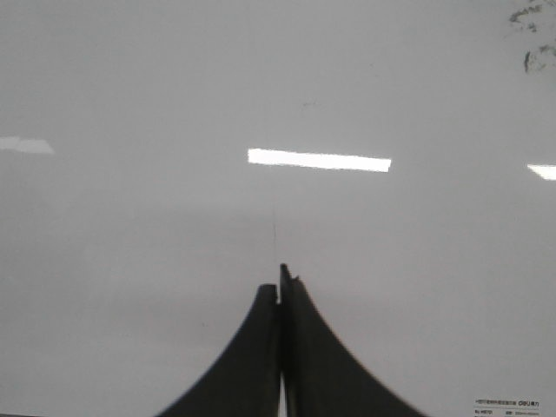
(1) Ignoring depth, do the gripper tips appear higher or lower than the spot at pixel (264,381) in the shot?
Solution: higher
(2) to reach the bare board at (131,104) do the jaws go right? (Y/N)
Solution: N
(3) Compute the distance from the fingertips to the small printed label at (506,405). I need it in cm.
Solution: 29.5 centimetres
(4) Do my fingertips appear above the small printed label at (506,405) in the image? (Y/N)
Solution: Y
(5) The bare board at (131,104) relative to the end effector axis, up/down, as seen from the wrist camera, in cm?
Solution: up: 2.5 centimetres
